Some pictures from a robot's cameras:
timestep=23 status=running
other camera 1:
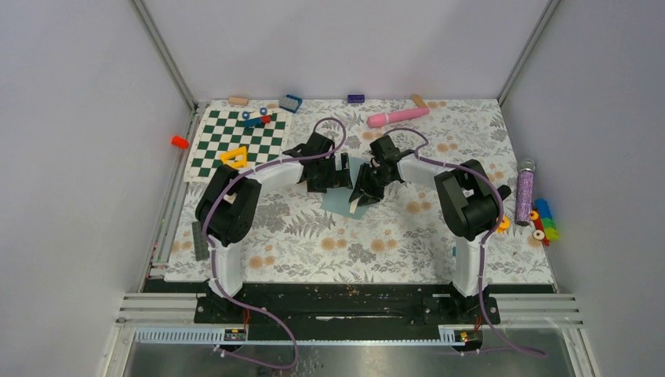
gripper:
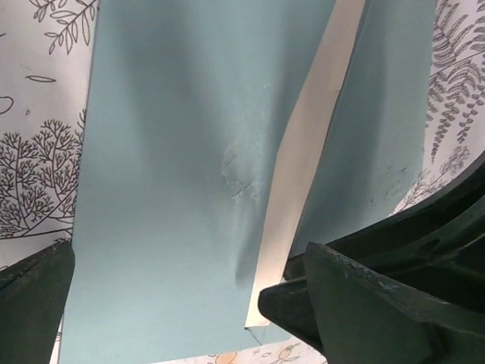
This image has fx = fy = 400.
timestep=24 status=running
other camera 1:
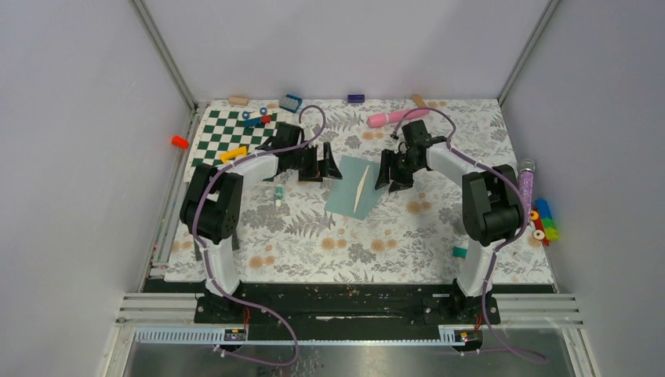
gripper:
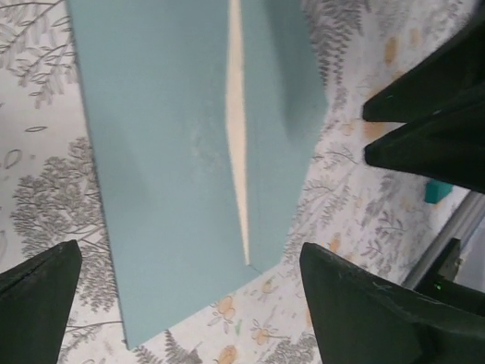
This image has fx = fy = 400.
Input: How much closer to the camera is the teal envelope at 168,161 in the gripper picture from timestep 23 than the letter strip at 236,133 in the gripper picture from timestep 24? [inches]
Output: 3
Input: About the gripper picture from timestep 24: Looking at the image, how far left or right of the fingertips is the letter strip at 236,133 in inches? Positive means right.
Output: 1
